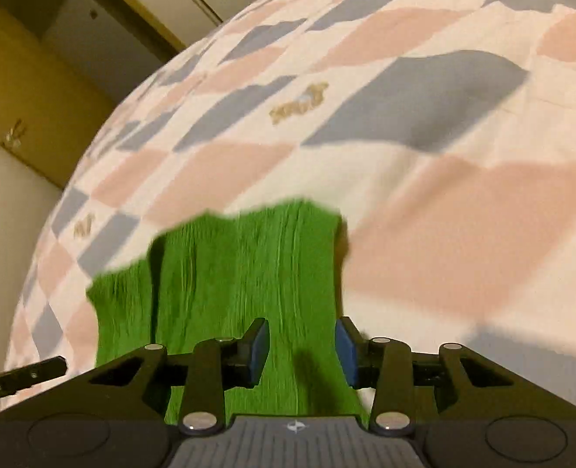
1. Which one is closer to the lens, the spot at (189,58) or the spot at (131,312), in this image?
The spot at (131,312)
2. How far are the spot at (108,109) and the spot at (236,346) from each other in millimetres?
About 2574 mm
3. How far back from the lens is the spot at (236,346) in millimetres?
About 99 mm
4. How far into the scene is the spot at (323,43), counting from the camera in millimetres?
About 391 mm
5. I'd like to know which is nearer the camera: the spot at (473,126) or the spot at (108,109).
The spot at (473,126)
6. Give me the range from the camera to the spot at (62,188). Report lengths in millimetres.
About 1716 mm
